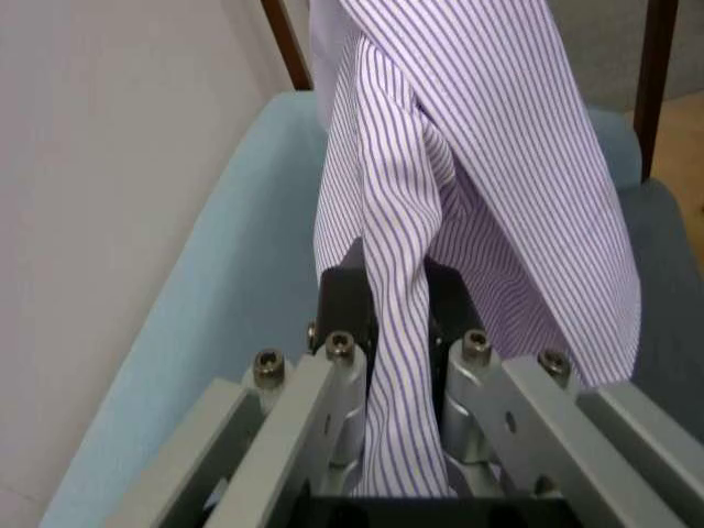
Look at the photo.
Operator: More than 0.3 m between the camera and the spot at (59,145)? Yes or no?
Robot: Yes
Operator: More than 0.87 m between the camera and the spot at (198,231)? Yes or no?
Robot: No
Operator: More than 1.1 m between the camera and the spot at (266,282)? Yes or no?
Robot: No
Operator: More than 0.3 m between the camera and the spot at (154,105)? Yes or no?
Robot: Yes
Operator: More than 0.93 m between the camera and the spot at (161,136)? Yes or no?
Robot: No
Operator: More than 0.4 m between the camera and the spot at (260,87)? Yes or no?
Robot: Yes
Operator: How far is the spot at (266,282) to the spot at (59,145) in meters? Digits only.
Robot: 0.298
